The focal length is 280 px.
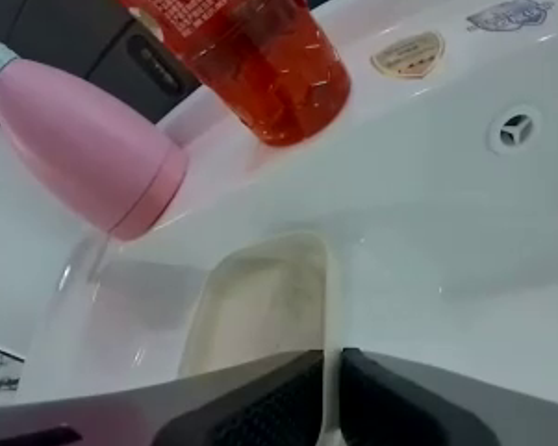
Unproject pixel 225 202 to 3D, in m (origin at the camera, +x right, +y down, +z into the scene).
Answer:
(-0.029, -0.011, 0.150)

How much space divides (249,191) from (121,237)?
113mm

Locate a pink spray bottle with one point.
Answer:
[75, 156]

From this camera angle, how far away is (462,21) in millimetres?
100

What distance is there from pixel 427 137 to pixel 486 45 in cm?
5.2

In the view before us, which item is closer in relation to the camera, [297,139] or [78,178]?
[297,139]

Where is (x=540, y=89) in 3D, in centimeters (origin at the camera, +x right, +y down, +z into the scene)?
(10.1, -5.4, 7.5)

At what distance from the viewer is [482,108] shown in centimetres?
8.8

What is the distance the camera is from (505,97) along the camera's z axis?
83 mm

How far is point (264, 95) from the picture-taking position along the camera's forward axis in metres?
0.111

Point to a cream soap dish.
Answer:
(253,302)

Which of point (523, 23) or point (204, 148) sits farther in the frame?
point (204, 148)

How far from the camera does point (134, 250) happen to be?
0.634 feet

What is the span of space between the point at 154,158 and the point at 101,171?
0.111 feet

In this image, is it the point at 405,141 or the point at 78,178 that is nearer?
the point at 405,141

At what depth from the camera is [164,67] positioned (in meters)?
0.310

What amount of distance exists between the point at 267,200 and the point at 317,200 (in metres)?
0.025

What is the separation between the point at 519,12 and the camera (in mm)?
80

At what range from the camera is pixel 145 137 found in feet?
0.569
